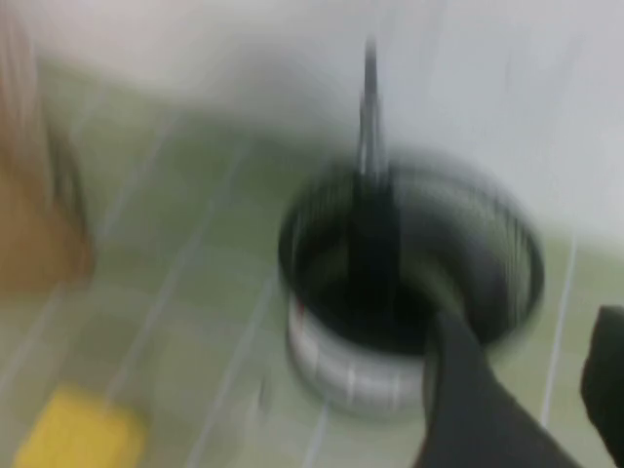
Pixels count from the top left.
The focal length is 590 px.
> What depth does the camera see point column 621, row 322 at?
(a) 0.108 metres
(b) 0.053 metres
(a) 0.108 metres
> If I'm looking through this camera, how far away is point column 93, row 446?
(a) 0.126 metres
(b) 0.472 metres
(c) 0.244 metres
(c) 0.244 metres
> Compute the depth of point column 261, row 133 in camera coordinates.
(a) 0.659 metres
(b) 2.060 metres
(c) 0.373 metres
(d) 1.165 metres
(c) 0.373 metres
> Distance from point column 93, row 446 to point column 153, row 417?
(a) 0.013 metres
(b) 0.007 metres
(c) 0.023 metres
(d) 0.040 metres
(d) 0.040 metres
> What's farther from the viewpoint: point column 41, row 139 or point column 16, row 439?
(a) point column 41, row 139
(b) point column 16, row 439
(a) point column 41, row 139
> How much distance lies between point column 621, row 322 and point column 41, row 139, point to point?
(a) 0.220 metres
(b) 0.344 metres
(b) 0.344 metres
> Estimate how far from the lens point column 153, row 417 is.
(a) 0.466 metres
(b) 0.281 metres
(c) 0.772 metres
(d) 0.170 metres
(b) 0.281 metres
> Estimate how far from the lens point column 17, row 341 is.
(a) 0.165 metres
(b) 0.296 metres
(b) 0.296 metres
